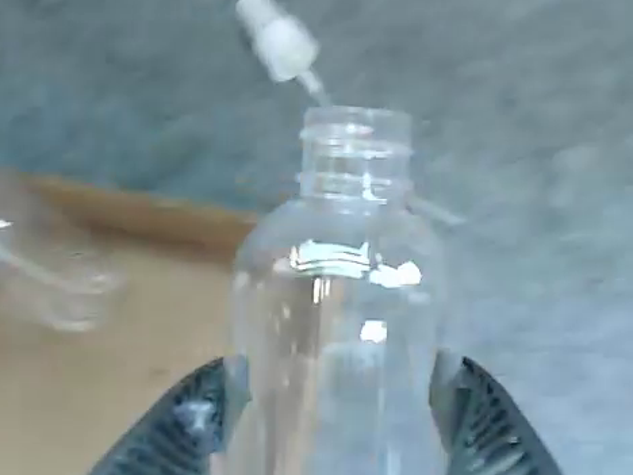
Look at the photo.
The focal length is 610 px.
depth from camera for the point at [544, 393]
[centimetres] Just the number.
24.6
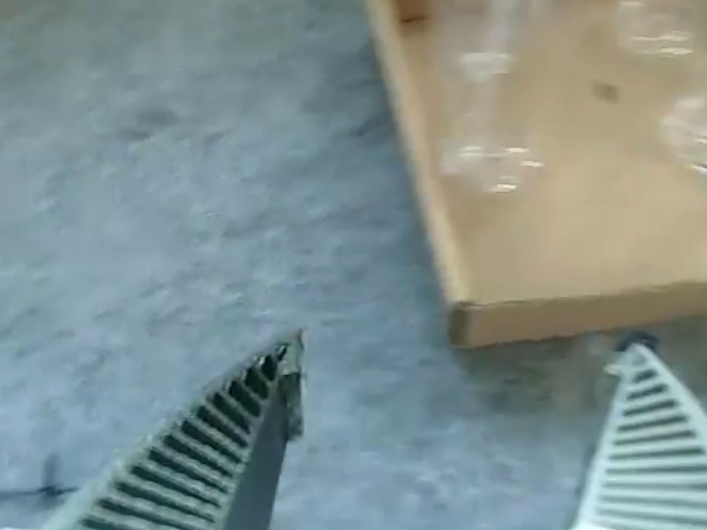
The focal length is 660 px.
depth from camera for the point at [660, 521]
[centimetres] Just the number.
8.2
